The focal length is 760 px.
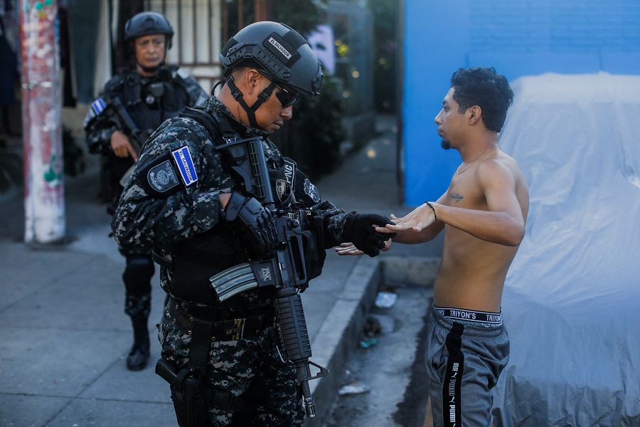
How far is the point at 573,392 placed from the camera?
318 cm

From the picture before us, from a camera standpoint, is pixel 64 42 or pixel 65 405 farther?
pixel 64 42

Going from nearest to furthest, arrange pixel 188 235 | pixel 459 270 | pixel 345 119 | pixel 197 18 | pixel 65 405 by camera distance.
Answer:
pixel 188 235 → pixel 459 270 → pixel 65 405 → pixel 197 18 → pixel 345 119

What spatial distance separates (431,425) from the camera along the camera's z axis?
10.9 feet

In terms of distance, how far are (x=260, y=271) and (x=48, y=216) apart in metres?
4.72

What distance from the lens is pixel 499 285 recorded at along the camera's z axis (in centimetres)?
290

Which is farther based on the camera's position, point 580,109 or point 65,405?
point 580,109

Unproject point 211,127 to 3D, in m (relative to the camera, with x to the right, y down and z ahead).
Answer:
(-0.35, -0.28, 2.47)

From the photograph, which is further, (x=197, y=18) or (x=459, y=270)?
(x=197, y=18)

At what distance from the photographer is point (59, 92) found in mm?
6578

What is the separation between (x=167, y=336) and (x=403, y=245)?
4.30 m

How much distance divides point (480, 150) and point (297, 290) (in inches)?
36.2

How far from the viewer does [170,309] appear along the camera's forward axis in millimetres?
2666

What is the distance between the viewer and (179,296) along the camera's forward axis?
251 centimetres

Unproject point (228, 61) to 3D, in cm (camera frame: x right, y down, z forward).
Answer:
(-30, -50, 252)

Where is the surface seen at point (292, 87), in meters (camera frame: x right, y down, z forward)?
(-0.09, -0.41, 2.50)

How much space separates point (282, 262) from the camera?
97.3 inches

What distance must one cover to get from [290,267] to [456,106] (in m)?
0.94

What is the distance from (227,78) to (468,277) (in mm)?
1155

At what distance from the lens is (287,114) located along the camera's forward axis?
8.48 feet

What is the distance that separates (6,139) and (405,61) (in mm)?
5108

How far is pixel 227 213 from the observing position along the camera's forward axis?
7.55 feet

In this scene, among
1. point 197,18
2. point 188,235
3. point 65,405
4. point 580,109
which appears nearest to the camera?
point 188,235
